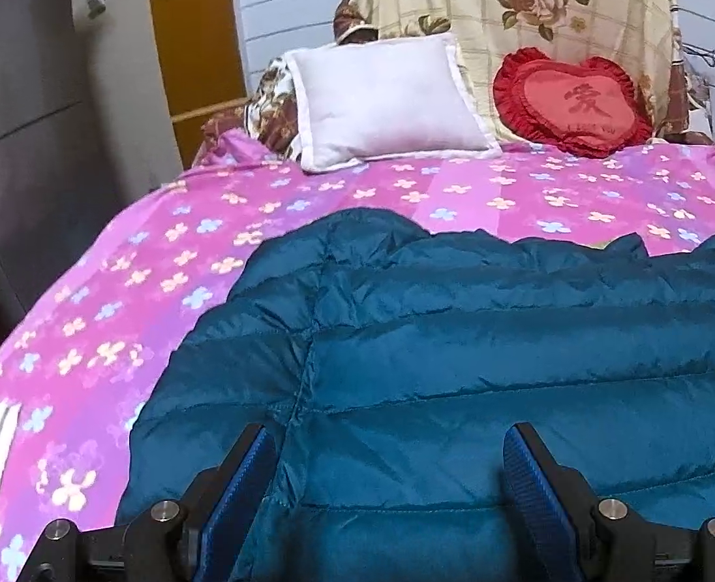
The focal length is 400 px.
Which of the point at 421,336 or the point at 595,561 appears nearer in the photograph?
the point at 595,561

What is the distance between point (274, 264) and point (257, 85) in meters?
1.171

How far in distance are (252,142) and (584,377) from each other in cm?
88.8

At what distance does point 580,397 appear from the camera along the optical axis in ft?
0.486

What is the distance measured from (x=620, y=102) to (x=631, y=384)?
3.552 feet

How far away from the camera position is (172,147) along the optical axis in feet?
4.575

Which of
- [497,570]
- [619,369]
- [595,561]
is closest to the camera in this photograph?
[595,561]

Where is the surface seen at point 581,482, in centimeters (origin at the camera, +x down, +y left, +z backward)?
(4.4, -5.2, -7.6)

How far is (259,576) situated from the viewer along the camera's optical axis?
122mm

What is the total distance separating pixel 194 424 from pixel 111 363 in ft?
0.856

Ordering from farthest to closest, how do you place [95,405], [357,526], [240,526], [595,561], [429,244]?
[95,405]
[429,244]
[357,526]
[240,526]
[595,561]

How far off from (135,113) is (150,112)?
0.088 metres

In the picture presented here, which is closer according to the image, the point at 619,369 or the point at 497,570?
the point at 497,570

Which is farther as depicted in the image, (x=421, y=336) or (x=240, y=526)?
(x=421, y=336)

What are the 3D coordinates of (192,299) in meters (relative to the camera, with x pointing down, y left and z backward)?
(0.007, 0.191, -0.437)

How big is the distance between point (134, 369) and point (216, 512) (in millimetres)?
333

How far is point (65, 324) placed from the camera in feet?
1.460

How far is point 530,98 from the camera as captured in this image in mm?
898

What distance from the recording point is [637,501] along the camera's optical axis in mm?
107

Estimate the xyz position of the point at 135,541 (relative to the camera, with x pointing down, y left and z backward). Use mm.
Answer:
(48, 46, -60)

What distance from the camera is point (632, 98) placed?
2.821ft

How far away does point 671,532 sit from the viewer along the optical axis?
2.17 inches

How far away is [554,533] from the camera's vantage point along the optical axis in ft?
0.223
